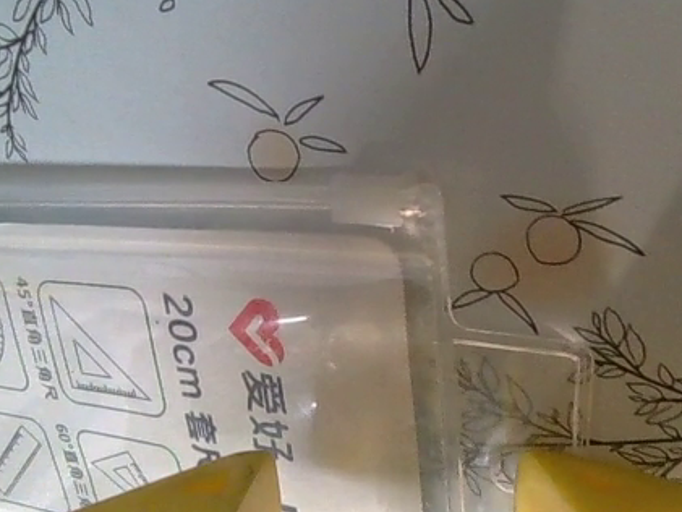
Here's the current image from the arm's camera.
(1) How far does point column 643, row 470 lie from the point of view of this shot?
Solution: around 81 mm
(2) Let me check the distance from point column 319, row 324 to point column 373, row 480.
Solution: around 28 mm
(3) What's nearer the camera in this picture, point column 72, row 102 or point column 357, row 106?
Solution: point column 357, row 106
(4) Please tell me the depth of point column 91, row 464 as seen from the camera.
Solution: around 136 mm
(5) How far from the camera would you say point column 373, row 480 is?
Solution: around 103 mm
